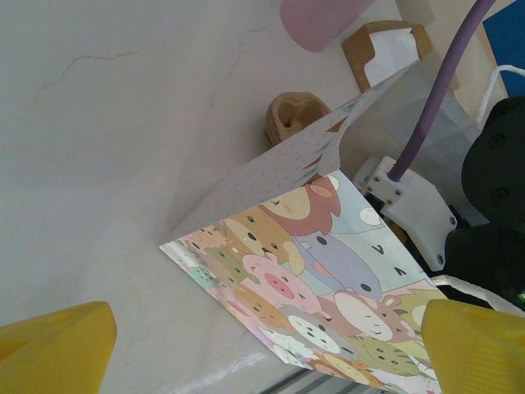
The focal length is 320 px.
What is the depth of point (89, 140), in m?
0.335
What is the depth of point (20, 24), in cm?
32.7
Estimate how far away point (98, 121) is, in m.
0.344
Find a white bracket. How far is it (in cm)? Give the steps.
Pixel: (416, 207)
Edge pixels: (370, 158), (445, 241)
Span in the image = sqrt((445 - 370)**2 + (241 - 158)**2) = 112 px
True span ~ 7.3 cm
Depth = focal length * true span / span in the image = 320 * 7.3 / 112 = 20.9 cm
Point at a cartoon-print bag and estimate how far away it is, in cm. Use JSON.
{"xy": [299, 260], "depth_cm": 20.1}
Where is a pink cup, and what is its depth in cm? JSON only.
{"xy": [312, 22], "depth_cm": 50.0}
